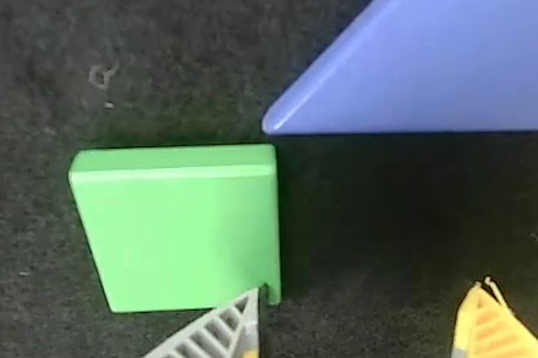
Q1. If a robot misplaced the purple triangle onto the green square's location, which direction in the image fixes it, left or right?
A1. right

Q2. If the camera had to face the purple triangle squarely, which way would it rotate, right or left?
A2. right

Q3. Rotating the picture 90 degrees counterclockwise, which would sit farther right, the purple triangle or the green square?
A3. the green square

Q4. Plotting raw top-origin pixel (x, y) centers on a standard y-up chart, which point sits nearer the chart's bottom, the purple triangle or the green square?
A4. the purple triangle

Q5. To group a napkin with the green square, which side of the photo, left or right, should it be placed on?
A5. left

